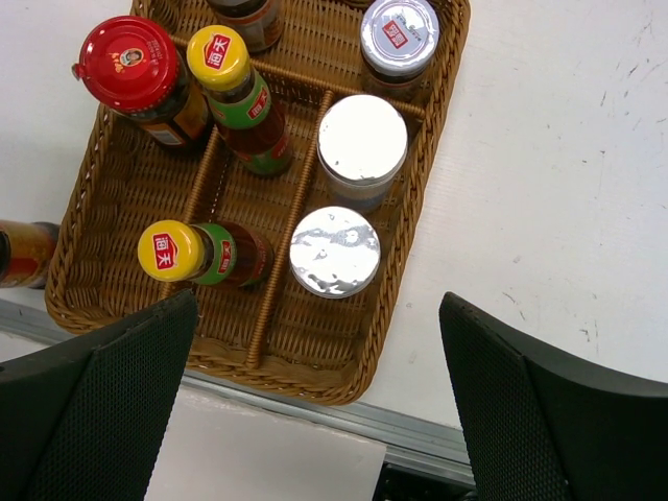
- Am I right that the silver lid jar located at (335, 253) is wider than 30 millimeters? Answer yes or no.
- Yes
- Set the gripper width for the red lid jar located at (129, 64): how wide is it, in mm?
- 58 millimeters
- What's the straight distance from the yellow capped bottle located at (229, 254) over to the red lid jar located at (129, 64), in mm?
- 146 millimeters
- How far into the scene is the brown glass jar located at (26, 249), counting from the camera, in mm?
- 333 millimeters
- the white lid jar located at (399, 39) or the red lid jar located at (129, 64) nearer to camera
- The red lid jar
